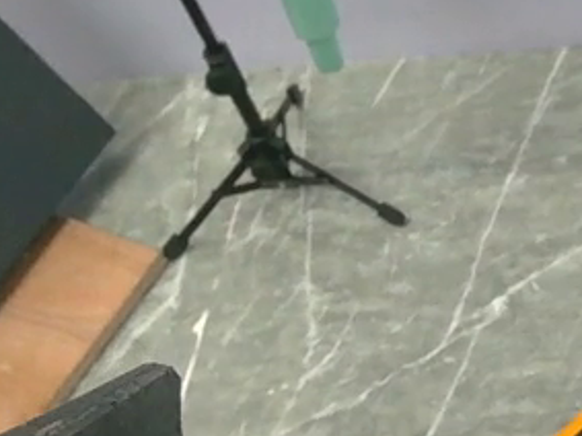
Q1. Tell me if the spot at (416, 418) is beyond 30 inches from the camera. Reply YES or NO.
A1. NO

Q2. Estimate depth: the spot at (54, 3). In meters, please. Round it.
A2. 0.89 meters

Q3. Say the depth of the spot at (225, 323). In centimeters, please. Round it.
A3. 71 centimeters

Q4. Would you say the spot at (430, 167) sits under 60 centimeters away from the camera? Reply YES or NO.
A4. NO

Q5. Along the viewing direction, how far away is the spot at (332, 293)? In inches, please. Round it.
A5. 27 inches

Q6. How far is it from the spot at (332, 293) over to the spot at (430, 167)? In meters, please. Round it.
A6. 0.14 meters

